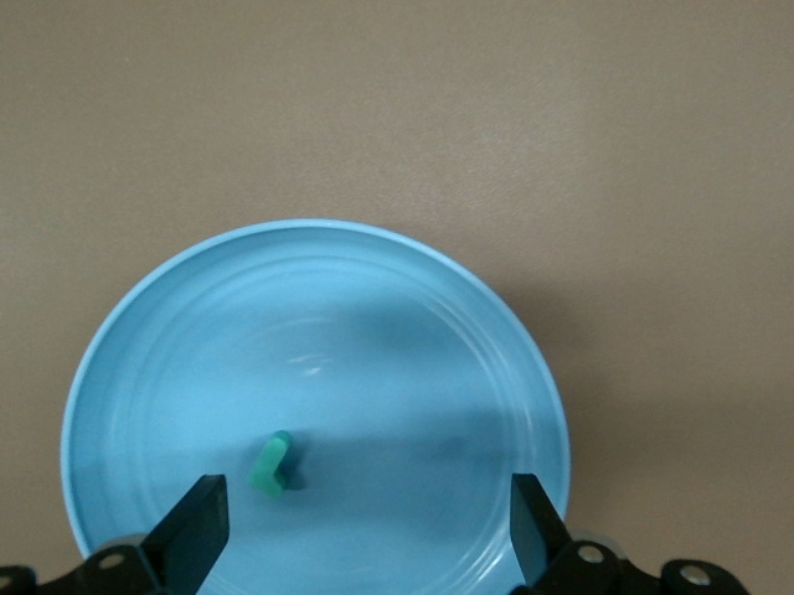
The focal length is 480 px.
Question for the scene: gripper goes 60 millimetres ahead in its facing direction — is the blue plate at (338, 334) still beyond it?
no
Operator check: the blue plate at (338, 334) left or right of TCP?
left
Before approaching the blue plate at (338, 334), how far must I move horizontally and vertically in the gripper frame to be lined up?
left 15 millimetres and up 46 millimetres
